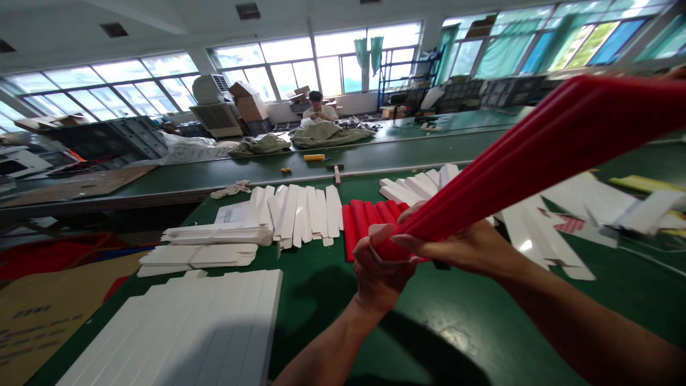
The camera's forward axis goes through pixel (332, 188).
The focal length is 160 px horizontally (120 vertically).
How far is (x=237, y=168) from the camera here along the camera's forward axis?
1547mm

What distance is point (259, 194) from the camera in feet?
2.993

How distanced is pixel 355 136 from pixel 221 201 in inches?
56.75

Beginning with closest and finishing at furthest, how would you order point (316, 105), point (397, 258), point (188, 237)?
point (397, 258), point (188, 237), point (316, 105)

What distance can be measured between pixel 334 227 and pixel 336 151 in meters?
1.099

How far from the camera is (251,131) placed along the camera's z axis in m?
5.525

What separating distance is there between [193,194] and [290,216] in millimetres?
953

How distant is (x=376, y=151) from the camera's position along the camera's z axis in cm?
157.6

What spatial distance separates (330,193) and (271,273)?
509 millimetres

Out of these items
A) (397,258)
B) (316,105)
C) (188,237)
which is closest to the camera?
(397,258)

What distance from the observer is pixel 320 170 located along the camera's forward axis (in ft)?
4.311

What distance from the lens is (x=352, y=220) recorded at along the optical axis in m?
0.671

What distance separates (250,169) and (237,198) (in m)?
0.697

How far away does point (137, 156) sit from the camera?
239.1cm

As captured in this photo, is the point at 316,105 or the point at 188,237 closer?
the point at 188,237

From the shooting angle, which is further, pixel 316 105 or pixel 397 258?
pixel 316 105

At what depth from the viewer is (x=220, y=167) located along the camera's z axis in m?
1.560

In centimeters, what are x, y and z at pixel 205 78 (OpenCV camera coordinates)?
(-331.3, -382.2, 428.6)

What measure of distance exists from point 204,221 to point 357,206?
775 mm

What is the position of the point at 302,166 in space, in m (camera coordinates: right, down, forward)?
(-0.243, -0.238, 1.374)

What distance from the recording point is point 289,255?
597 mm

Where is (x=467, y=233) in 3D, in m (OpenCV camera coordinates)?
(0.128, 0.056, 0.154)
